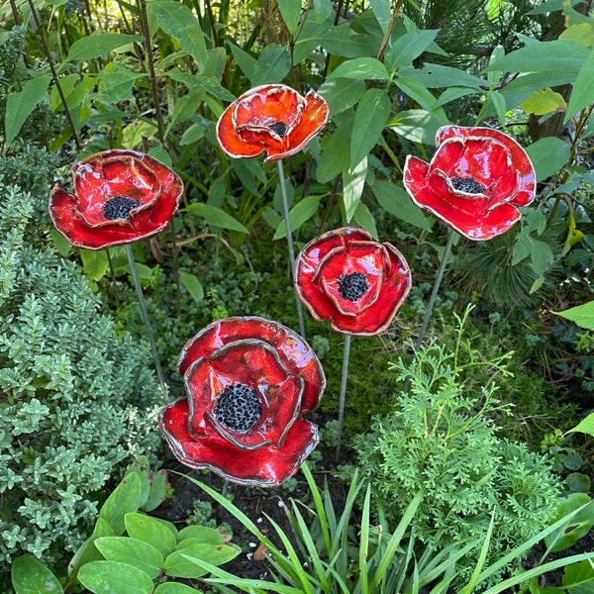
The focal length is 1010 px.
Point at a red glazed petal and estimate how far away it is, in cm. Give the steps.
Location: (233, 456)
Opposite edges: (165, 437), (302, 460)
Size in the image = √((302 − 165)² + (460 − 437)²) = 139 px
Actual size ≈ 10.0 cm
Depth = focal length × actual size ÷ size in the image = 1010 × 10.0 ÷ 139 = 72.7 cm
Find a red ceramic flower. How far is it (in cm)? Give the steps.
Location: (245, 402)
Opposite edges: (227, 477), (264, 321)
Size in the image = √((264 − 227)² + (477 − 321)²) = 160 px
Actual size ≈ 11.8 cm
Depth = focal length × actual size ÷ size in the image = 1010 × 11.8 ÷ 160 = 74.5 cm
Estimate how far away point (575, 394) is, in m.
1.07
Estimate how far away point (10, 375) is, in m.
0.75
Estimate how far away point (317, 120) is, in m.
0.78
